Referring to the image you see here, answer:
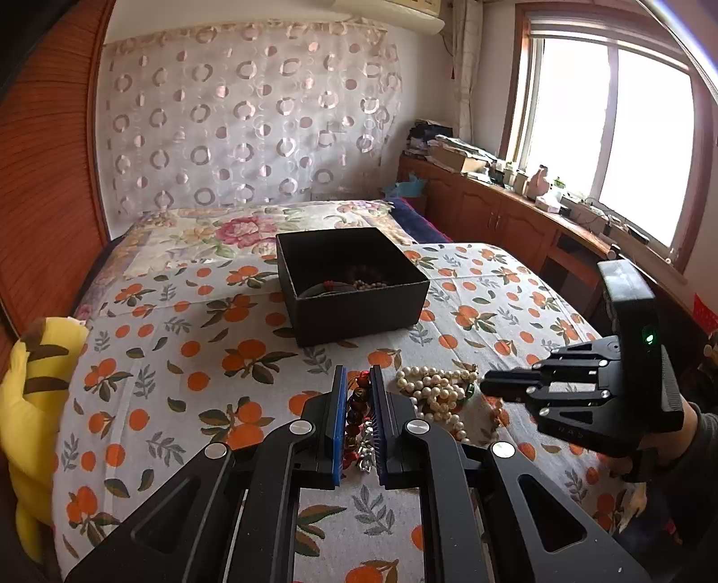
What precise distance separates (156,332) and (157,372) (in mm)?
58

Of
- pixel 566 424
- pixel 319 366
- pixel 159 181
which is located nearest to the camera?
pixel 566 424

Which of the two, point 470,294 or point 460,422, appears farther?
point 470,294

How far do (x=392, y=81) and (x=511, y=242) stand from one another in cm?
157.2

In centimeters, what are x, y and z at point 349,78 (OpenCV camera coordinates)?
(-6.9, -169.0, 154.0)

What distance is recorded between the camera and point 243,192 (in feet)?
6.006

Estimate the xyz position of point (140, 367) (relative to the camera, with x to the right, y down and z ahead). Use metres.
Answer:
(-0.204, 0.058, 0.195)

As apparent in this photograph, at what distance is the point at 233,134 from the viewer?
60.03 inches

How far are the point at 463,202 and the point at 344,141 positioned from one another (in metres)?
1.022

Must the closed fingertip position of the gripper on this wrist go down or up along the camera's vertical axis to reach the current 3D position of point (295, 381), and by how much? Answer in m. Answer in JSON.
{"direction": "down", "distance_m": 0.028}

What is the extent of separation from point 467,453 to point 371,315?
7.36 inches

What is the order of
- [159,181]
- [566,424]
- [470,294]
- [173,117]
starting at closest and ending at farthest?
[566,424]
[470,294]
[173,117]
[159,181]

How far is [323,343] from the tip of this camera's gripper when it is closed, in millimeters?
126

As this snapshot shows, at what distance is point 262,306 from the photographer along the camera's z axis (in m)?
0.286

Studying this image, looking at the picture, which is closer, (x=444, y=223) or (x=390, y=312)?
(x=390, y=312)

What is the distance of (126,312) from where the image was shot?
0.244m

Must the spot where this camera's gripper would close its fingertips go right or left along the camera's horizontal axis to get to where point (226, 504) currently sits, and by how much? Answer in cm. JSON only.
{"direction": "left", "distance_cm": 3.2}

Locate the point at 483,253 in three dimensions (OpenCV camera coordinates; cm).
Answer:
(23.1, -9.6, 46.6)

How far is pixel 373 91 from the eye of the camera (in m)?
1.659

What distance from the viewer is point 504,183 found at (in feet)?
5.189

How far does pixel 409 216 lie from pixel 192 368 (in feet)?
4.273

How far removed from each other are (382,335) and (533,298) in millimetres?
267

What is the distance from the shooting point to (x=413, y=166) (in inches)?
78.44

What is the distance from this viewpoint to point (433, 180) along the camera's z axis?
5.975 feet

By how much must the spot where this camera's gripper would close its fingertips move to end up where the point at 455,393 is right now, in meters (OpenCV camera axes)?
(0.076, 0.035, 0.070)

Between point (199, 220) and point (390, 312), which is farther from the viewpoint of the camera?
point (199, 220)

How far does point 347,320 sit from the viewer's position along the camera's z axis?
9.62 inches
